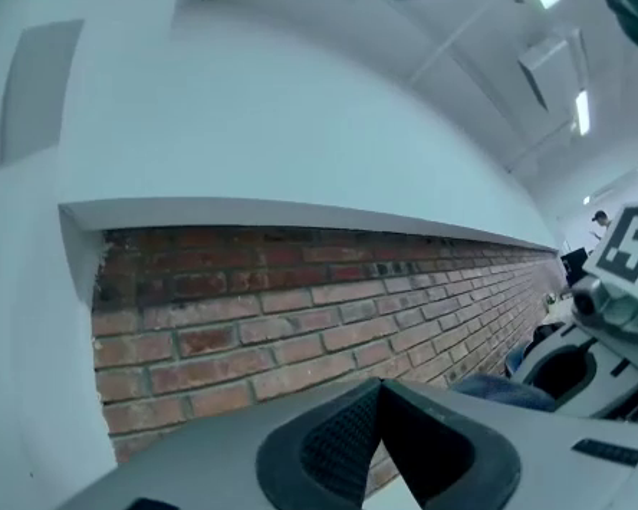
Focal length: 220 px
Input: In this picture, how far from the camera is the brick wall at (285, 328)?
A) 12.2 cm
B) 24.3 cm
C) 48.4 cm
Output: C)
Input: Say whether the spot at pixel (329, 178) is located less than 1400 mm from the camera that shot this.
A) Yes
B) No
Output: A)
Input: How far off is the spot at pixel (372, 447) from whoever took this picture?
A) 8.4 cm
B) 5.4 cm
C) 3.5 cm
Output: A)
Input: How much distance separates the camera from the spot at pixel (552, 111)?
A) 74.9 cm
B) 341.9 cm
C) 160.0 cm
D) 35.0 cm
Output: C)
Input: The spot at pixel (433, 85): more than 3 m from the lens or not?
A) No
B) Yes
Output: A)
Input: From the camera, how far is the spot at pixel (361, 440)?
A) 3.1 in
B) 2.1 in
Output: A)
